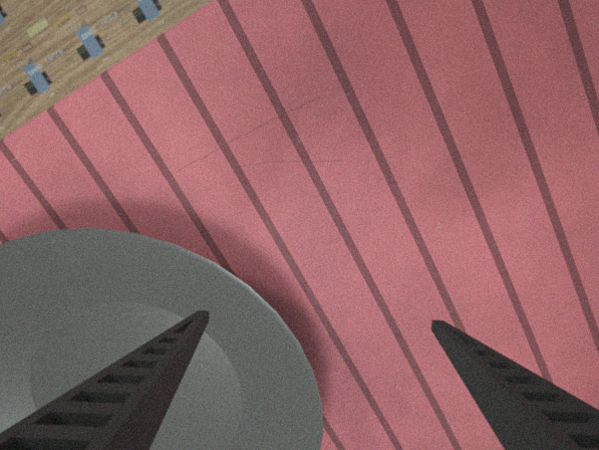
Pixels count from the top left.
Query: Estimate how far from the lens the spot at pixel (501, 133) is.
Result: Around 17.0 centimetres.
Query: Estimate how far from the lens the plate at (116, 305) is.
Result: Around 19.4 centimetres.
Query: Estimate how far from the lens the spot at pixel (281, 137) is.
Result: Around 17.2 centimetres.
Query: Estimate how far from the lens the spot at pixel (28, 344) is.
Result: Around 19.9 centimetres.
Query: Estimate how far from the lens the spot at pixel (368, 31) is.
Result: Around 15.9 centimetres.
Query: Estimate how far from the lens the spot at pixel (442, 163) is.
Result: Around 17.5 centimetres.
